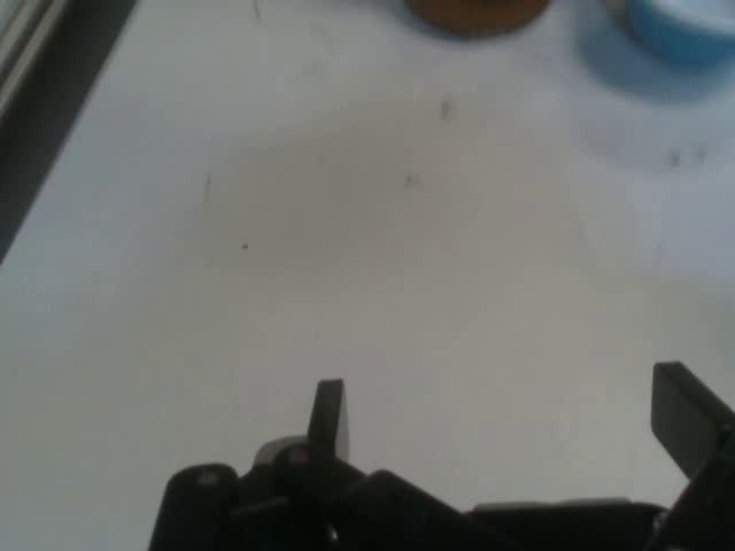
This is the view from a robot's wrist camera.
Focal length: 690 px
Q: Estimate how far from the lens the point at <489, 183> is.
A: around 541 mm
Q: Give the depth of the point at <339, 82> relative to the camera.
A: around 590 mm
Q: Checking: how far is the point at <17, 99> from my camera right now?
A: around 555 mm
Q: Now find how far the point at <339, 82> is from the point at <373, 300>.
A: around 210 mm
Q: The point at <60, 284> is how far from the camera?
A: around 502 mm
